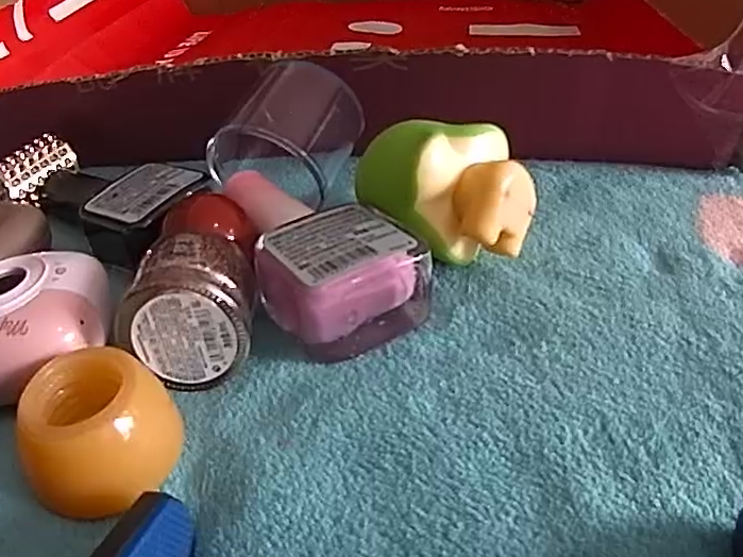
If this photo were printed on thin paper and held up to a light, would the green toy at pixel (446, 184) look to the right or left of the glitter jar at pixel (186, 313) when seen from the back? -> Left
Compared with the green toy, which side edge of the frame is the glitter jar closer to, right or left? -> Left
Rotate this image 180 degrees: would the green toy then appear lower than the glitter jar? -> Yes
